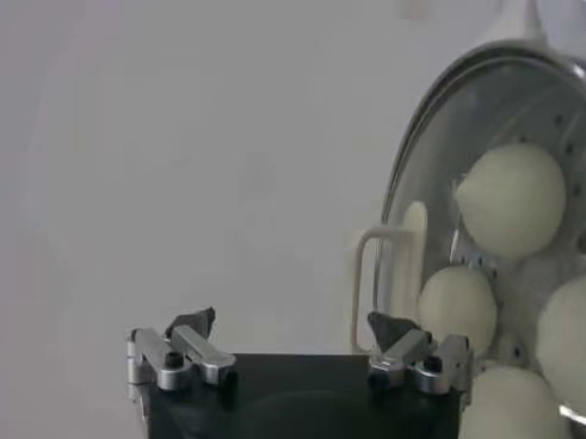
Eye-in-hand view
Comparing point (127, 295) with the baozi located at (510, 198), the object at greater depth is point (127, 295).
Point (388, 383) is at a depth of 15 centimeters.
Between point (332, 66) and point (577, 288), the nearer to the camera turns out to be point (577, 288).
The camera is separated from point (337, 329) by 56 centimeters.
